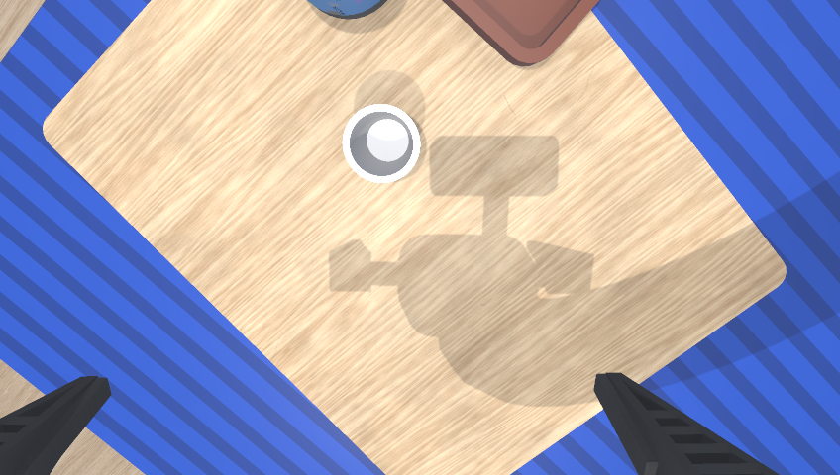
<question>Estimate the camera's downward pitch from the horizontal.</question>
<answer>76°</answer>
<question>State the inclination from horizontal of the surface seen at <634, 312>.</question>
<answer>0°</answer>
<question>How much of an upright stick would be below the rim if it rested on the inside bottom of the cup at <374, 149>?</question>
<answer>4 centimetres</answer>
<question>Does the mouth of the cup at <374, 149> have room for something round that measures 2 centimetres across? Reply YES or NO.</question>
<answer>YES</answer>
